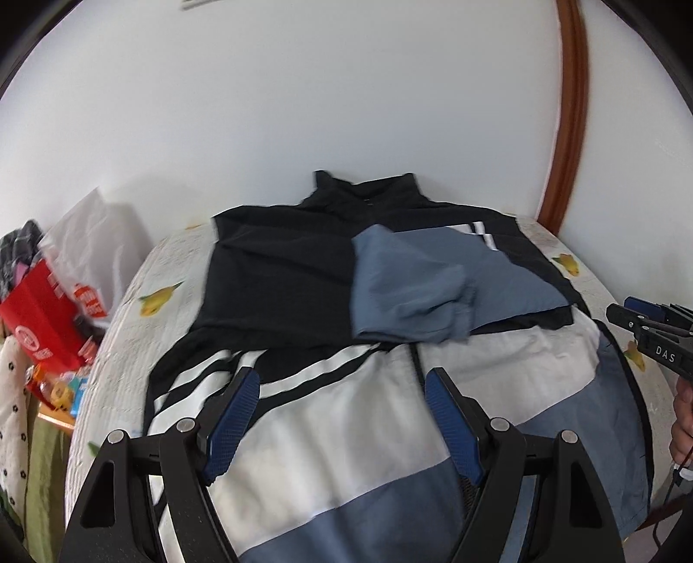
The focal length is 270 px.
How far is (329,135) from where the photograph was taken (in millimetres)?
386

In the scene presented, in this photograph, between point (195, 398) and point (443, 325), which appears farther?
point (443, 325)

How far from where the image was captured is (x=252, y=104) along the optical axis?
326 millimetres

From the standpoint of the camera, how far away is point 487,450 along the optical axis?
62mm

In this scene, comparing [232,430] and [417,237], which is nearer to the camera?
[232,430]

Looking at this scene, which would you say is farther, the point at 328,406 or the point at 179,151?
the point at 179,151

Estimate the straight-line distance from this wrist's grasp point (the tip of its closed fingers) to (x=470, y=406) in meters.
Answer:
0.068

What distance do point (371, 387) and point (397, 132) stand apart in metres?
0.417

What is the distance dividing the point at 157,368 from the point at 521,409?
1.053ft

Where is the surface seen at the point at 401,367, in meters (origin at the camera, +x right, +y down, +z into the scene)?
(0.051, 0.059, 0.226)

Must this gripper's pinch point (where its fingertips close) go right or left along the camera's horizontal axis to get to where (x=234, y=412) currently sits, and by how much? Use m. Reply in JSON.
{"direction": "left", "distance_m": 0.038}

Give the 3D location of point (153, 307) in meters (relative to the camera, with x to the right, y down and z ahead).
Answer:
(-0.249, 0.010, 0.285)

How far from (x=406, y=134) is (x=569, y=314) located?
15.33 inches

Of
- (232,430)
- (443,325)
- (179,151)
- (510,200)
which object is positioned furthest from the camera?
(510,200)

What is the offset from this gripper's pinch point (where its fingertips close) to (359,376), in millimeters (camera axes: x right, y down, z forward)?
(13, 27, 80)

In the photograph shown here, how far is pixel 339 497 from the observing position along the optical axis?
0.134 m

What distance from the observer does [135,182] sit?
0.356 m

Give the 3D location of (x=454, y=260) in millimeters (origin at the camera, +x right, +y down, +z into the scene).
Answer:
(147, -53, 327)

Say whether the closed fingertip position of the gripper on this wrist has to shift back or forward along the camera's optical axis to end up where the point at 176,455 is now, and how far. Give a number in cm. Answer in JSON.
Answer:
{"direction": "back", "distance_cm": 7.7}

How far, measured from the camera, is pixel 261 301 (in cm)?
26.9

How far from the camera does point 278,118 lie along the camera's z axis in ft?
1.156

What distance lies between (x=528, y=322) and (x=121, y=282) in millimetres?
664

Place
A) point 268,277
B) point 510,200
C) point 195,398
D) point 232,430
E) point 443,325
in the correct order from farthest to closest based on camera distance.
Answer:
point 510,200 → point 268,277 → point 443,325 → point 195,398 → point 232,430

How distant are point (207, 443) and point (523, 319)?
30.6 cm

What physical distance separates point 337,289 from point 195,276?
20.5 centimetres

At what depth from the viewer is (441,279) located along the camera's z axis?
0.824 ft

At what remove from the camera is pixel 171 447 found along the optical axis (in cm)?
5.5
